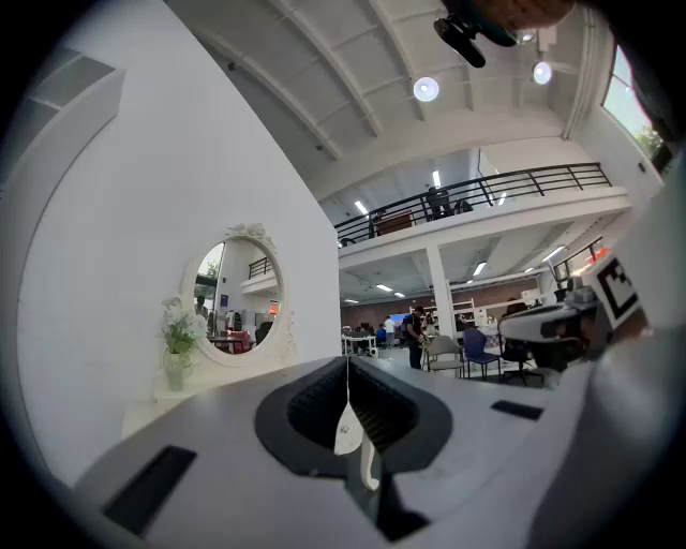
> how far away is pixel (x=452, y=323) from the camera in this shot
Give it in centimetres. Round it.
235 cm
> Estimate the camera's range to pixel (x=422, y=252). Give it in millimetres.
3016 mm
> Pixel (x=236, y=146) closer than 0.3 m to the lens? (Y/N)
N
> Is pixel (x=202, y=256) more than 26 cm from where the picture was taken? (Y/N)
Y
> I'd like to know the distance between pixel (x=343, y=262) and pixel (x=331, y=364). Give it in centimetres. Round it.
377 cm
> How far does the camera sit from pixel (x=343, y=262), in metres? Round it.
3.85 m
